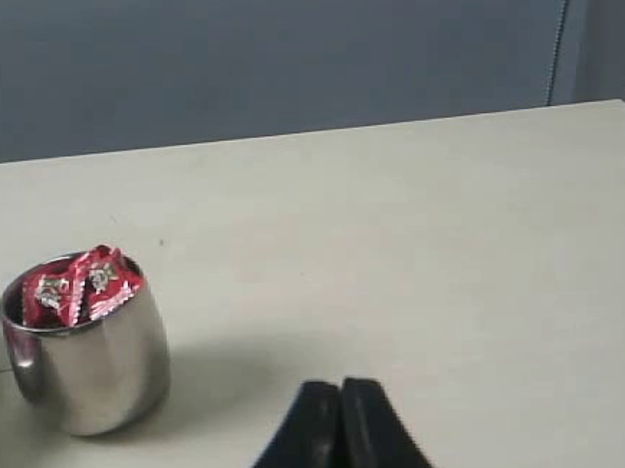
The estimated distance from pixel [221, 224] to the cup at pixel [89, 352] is 9 in.
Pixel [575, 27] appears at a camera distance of 36 in.
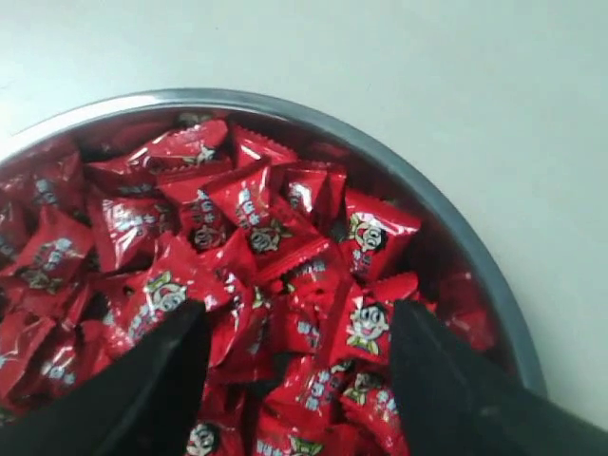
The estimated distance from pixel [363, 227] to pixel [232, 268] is 2 in.
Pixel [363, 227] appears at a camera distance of 7 in.
